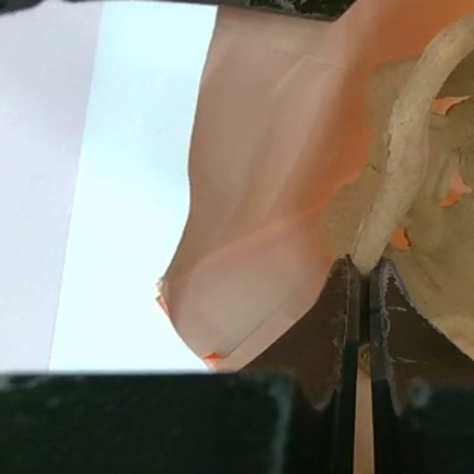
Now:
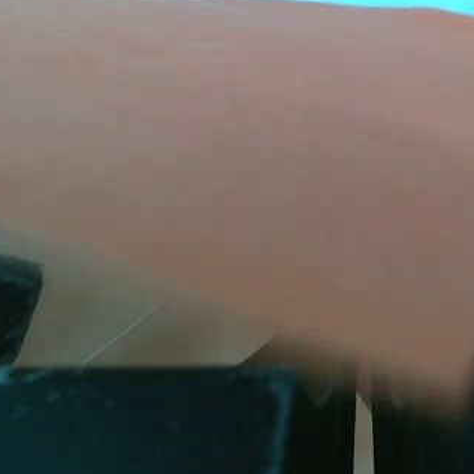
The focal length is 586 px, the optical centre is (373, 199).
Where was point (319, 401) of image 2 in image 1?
on the gripper
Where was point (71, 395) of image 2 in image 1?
on the gripper
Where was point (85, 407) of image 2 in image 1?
on the gripper
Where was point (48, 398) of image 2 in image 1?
on the gripper
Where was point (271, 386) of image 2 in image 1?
on the gripper
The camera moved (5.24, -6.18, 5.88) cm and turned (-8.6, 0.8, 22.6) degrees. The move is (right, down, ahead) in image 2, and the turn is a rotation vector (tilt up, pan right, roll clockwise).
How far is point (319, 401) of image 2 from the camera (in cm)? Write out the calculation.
In image 1: it moves with the camera, so can't triangulate
Depth by eye ≈ 4.3 cm
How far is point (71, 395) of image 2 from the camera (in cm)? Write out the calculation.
In image 1: it moves with the camera, so can't triangulate
Depth by eye ≈ 3.4 cm
